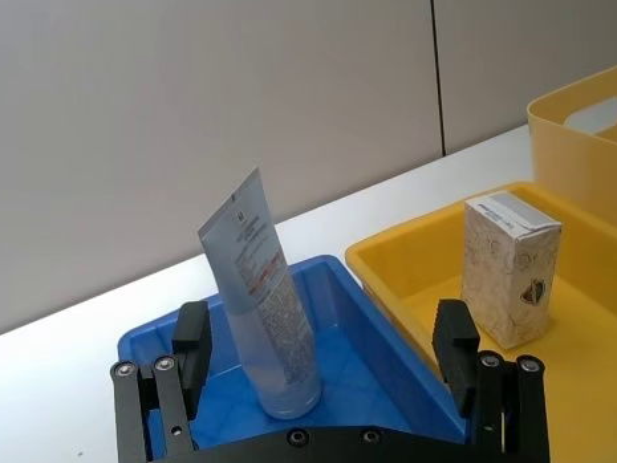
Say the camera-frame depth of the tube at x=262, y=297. Roughly 30.7 cm from the viewpoint.
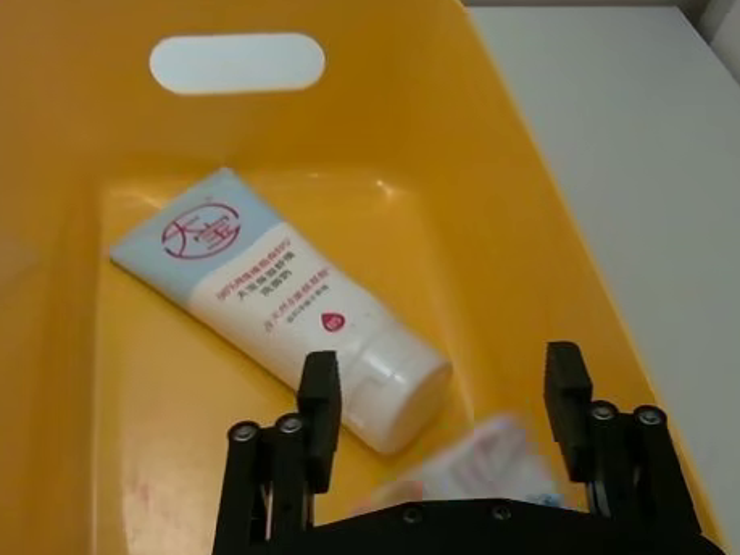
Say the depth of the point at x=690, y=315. Roughly 32.5 cm from the viewpoint.
